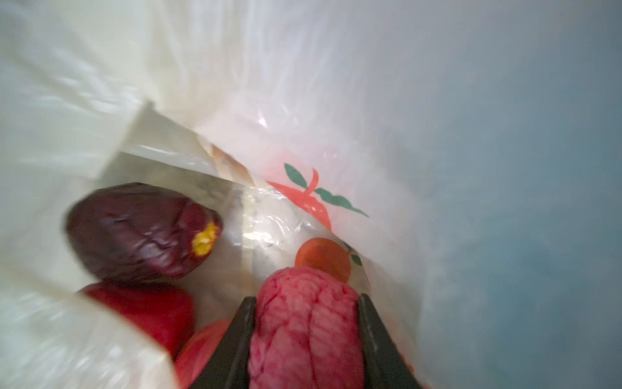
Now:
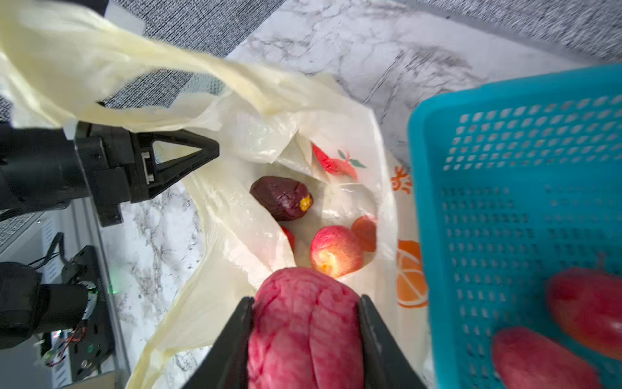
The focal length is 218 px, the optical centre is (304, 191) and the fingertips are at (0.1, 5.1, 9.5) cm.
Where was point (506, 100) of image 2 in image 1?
out of view
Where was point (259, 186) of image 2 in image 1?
[82, 224]
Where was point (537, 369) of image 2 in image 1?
out of view
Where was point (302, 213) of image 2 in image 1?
[199, 260]
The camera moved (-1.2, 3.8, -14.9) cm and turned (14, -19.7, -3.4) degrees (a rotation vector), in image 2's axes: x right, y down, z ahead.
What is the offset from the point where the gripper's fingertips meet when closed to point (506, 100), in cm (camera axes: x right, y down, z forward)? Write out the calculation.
Same point in image 1: out of view, so can't triangulate
Depth ~ 18.6 cm
Right of the camera ~ 17.3 cm
Down from the camera ~ -7.3 cm
Offset = (right, down, depth) - fingertips = (17.3, -7.3, 18.6) - (0.1, 5.1, 9.5) = (17.2, -12.4, 9.1) cm
Between the fingers? no
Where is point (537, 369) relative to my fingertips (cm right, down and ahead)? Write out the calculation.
Same point in image 1: out of view, so can't triangulate
Depth ~ 15.9 cm
Right of the camera ~ 17.0 cm
Down from the camera ~ 12.2 cm
Offset = (right, down, depth) - fingertips = (17.0, 12.2, 15.9) - (0.1, 5.1, 9.5) = (16.9, 7.1, 6.4) cm
Between the fingers? no
